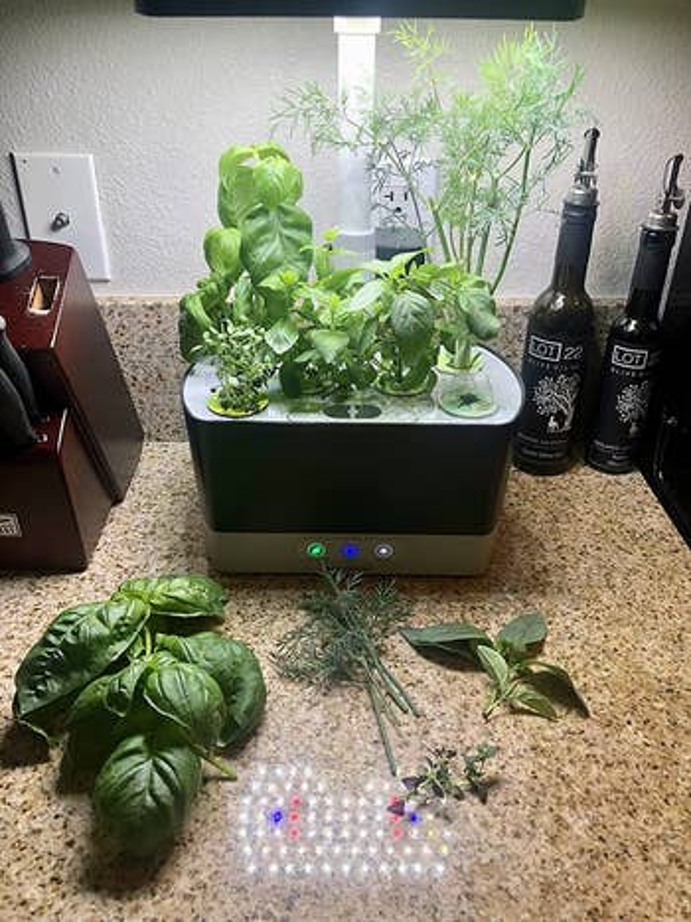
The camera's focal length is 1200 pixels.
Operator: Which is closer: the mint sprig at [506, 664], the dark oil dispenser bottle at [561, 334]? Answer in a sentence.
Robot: The mint sprig is the nearer one.
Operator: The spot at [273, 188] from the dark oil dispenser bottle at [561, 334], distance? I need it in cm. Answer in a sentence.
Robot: They're about 27.1cm apart.
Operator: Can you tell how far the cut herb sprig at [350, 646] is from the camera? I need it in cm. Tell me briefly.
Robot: Estimated at 81.3cm.
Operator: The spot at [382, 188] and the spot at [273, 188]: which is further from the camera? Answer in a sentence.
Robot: It would be the spot at [382, 188].
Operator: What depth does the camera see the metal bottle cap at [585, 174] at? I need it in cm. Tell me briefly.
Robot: 89.4cm from the camera.
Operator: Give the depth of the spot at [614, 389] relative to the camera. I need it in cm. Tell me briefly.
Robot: 97.7cm.
